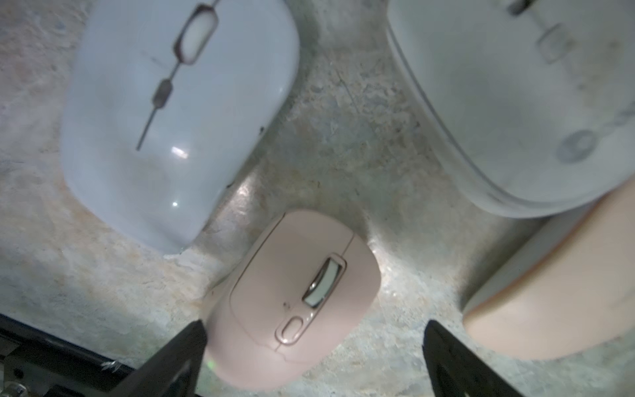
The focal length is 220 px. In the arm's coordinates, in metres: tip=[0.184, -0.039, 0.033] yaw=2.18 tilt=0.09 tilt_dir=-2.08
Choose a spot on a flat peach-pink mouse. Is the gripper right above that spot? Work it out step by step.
Flat peach-pink mouse: at (550, 292)
Spot straight below the gripper: (313, 328)
Offset right in the picture ≈ 0.100 m
Offset up in the picture ≈ 0.014 m
Picture right, in the arm's axes = (cos(yaw), sin(yaw)) = (cos(2.18), sin(2.18)) = (-0.572, 0.820)
Picture up, in the arm's axes = (-sin(yaw), cos(yaw)) = (-0.820, -0.572)
Move = offset right · picture right + offset up · picture up = 0.100 · (-0.572, 0.820) + 0.014 · (-0.820, -0.572) = (-0.069, 0.074) m
Goal = tip + move = (0.184, -0.039) + (-0.069, 0.074) = (0.115, 0.035) m
Distance to move = √((-0.069)² + 0.074²) = 0.101 m
Lined up (within 0.02 m)? 0.101 ≥ 0.02, so no
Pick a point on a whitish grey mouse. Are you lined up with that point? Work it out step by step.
Whitish grey mouse: at (515, 103)
Spot straight below the gripper: (313, 328)
Offset right in the picture ≈ 0.057 m
Offset up in the picture ≈ 0.083 m
Picture right, in the arm's axes = (cos(yaw), sin(yaw)) = (cos(2.18), sin(2.18)) = (-0.572, 0.820)
Picture up, in the arm's axes = (-sin(yaw), cos(yaw)) = (-0.820, -0.572)
Move = offset right · picture right + offset up · picture up = 0.057 · (-0.572, 0.820) + 0.083 · (-0.820, -0.572) = (-0.101, -0.001) m
Goal = tip + move = (0.184, -0.039) + (-0.101, -0.001) = (0.083, -0.040) m
Distance to move = √((-0.101)² + (-0.001)²) = 0.101 m
Lined up (within 0.02 m)? 0.101 ≥ 0.02, so no
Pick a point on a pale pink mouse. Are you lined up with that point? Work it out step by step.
Pale pink mouse: at (292, 302)
Spot straight below the gripper: (313, 328)
Offset right in the picture ≈ -0.008 m
Offset up in the picture ≈ 0.014 m
Picture right, in the arm's axes = (cos(yaw), sin(yaw)) = (cos(2.18), sin(2.18)) = (-0.572, 0.820)
Picture up, in the arm's axes = (-sin(yaw), cos(yaw)) = (-0.820, -0.572)
Move = offset right · picture right + offset up · picture up = -0.008 · (-0.572, 0.820) + 0.014 · (-0.820, -0.572) = (-0.007, -0.015) m
Goal = tip + move = (0.184, -0.039) + (-0.007, -0.015) = (0.177, -0.054) m
Distance to move = √((-0.007)² + (-0.015)²) = 0.017 m
Lined up (within 0.02 m)? 0.017 < 0.02, so yes
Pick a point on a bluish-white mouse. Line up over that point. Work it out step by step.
Bluish-white mouse: at (179, 113)
Spot straight below the gripper: (313, 328)
Offset right in the picture ≈ -0.041 m
Offset up in the picture ≈ 0.081 m
Picture right, in the arm's axes = (cos(yaw), sin(yaw)) = (cos(2.18), sin(2.18)) = (-0.572, 0.820)
Picture up, in the arm's axes = (-sin(yaw), cos(yaw)) = (-0.820, -0.572)
Move = offset right · picture right + offset up · picture up = -0.041 · (-0.572, 0.820) + 0.081 · (-0.820, -0.572) = (-0.043, -0.080) m
Goal = tip + move = (0.184, -0.039) + (-0.043, -0.080) = (0.141, -0.119) m
Distance to move = √((-0.043)² + (-0.080)²) = 0.091 m
Lined up before the move (within 0.02 m)? 0.091 ≥ 0.02, so no
